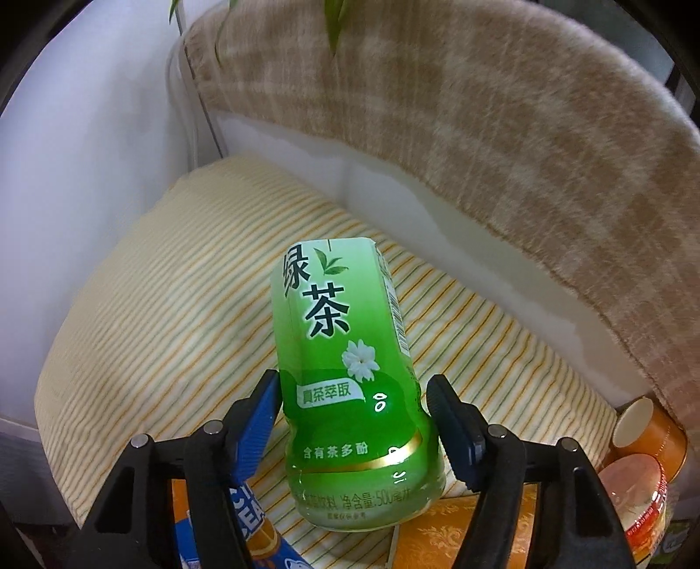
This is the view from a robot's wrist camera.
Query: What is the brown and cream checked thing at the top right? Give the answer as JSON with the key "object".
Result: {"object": "cloth"}
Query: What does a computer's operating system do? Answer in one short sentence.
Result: It manages the computer's hardware and lets programs run on it.
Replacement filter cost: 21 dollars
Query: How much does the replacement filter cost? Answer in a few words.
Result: 21 dollars
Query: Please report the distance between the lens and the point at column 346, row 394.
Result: Roughly 85 mm from the viewpoint.
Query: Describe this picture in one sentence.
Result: A gripper with two black fingers has a green tea bottle between its jaws, above a striped cloth with some orange and blue packages along the bottom and a checked cloth behind.
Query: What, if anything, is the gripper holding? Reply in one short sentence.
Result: It is holding a green bottle of tea.
